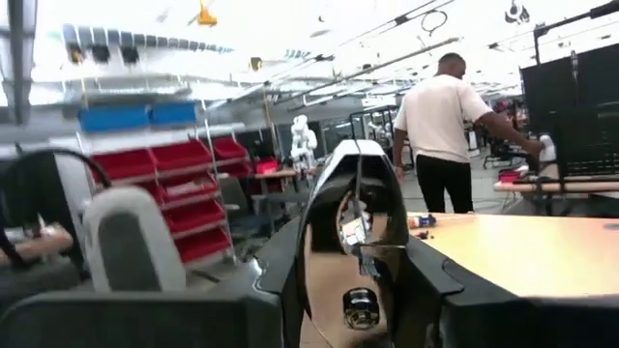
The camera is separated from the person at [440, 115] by 2.03 metres.
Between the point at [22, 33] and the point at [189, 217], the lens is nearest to the point at [22, 33].
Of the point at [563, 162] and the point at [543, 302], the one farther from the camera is the point at [563, 162].
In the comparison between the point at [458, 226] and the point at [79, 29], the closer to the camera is the point at [458, 226].
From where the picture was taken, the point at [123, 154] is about 3.00 metres away.
